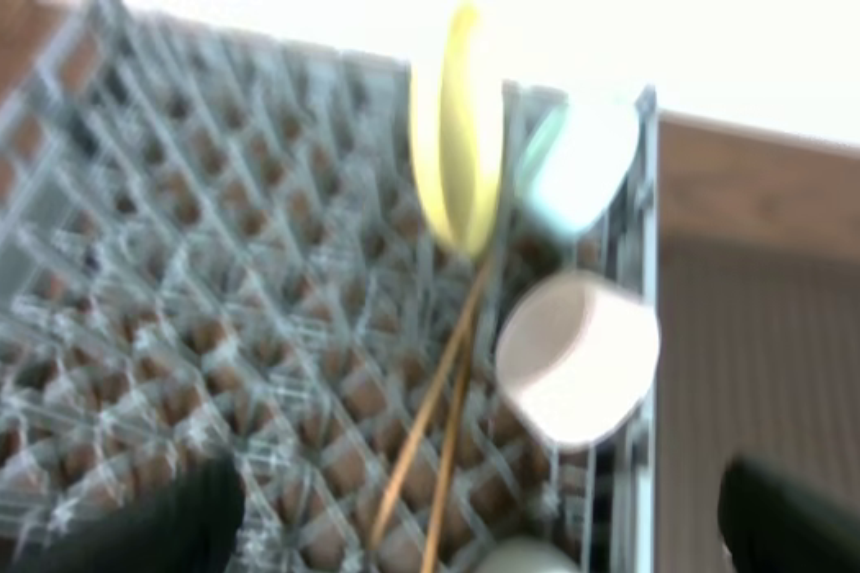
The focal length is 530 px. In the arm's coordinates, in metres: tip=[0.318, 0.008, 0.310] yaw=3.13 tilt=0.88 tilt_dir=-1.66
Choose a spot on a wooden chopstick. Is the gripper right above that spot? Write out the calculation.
Wooden chopstick: at (431, 398)
Spot straight below the gripper: (429, 520)
Error right in the image ≈ -0.002 m
Error up in the image ≈ 0.084 m
Image right, in the arm's axes = (cos(yaw), sin(yaw)) = (cos(3.13), sin(3.13)) = (-1.000, 0.012)
Image up, in the arm's axes = (-sin(yaw), cos(yaw)) = (-0.012, -1.000)
Move = error right × image right + error up × image up = -0.002 × (-1.000, 0.012) + 0.084 × (-0.012, -1.000) = (0.001, -0.084) m
Goal = tip + move = (0.318, 0.008) + (0.001, -0.084) = (0.319, -0.076) m
Distance to move = √(0.001² + (-0.084)²) = 0.084 m
Lined up (within 0.02 m)? 0.084 ≥ 0.02, so no
